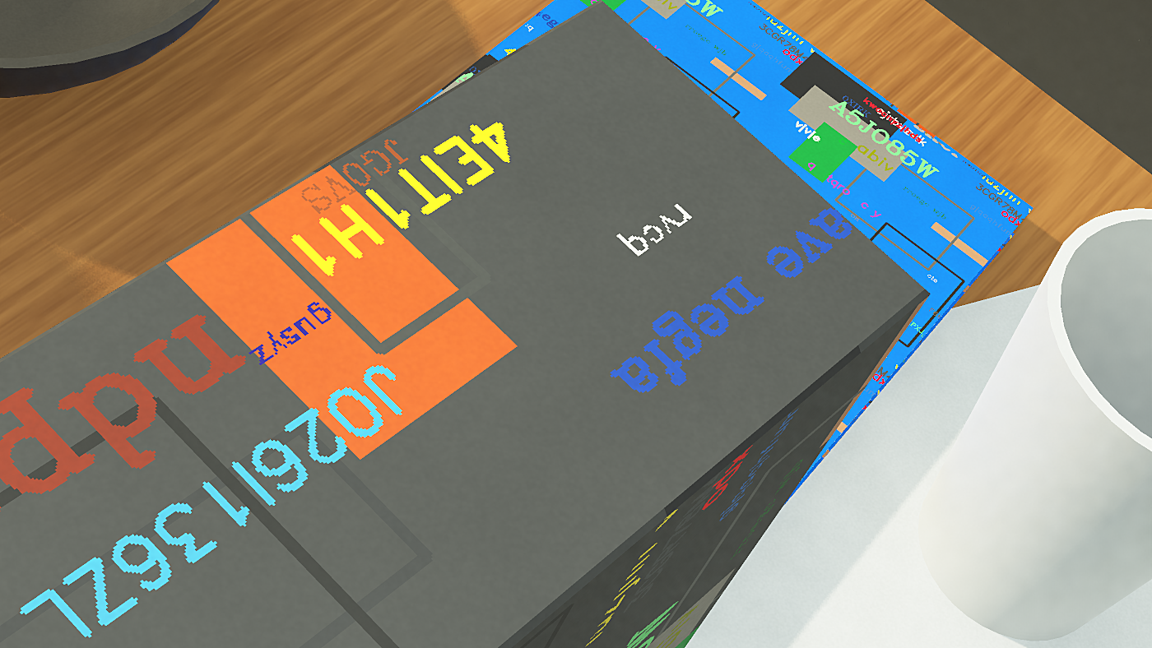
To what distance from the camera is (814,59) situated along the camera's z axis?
567mm

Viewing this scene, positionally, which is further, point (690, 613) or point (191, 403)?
point (690, 613)

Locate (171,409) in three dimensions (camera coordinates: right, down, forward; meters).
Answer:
(-0.043, 0.009, 0.219)

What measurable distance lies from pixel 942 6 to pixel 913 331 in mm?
1602

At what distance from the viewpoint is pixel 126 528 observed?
0.209 meters

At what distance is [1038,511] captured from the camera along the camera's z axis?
17.51 inches

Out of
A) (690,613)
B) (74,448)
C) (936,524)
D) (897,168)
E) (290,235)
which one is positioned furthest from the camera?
(897,168)

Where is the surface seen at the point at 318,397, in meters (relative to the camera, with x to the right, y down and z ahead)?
(-0.028, 0.008, 0.224)

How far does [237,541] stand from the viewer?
0.212m

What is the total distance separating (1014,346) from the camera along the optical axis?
1.457 ft

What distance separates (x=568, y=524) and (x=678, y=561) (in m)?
0.041

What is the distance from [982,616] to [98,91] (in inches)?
9.95

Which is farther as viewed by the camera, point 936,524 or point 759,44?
point 759,44

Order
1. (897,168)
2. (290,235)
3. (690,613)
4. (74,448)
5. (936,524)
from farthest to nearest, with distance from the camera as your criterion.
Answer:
1. (897,168)
2. (936,524)
3. (690,613)
4. (290,235)
5. (74,448)

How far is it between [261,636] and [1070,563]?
284 mm

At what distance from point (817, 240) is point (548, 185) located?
3.5cm

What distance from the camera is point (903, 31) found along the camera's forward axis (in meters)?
0.604

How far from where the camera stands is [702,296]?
0.248m

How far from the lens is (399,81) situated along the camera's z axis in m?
0.539

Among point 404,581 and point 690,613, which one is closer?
point 404,581

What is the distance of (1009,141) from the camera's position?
589 mm

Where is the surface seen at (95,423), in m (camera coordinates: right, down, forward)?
(-0.051, 0.010, 0.215)

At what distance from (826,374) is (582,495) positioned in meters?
0.038
